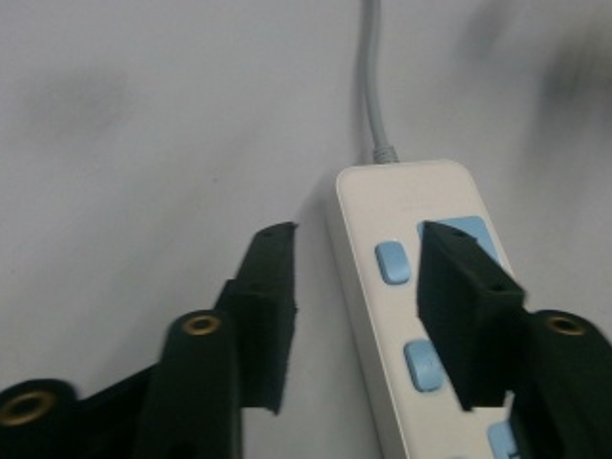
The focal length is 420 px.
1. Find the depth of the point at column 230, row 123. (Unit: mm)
It's about 231 mm away.
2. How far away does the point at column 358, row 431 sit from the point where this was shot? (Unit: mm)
That's 167 mm.
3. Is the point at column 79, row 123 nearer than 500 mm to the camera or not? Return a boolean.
True
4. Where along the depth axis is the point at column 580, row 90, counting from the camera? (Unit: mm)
Looks like 286 mm.
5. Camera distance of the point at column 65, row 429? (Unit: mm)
It's about 55 mm away.
